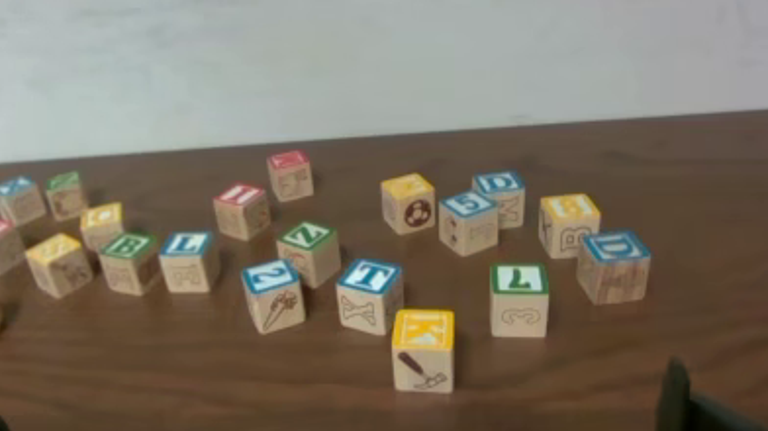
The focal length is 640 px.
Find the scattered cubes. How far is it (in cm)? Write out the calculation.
Location: (369, 292)
Edges: (370, 259), (370, 332)
Apparent span = 332 − 259 = 73 px
Actual span ≈ 4.2 cm
Distance from the camera = focal length × actual span ÷ apparent span = 640 × 4.2 ÷ 73 = 36.8 cm
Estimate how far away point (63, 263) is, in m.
0.435
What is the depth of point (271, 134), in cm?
62.9
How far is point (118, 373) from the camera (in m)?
0.366
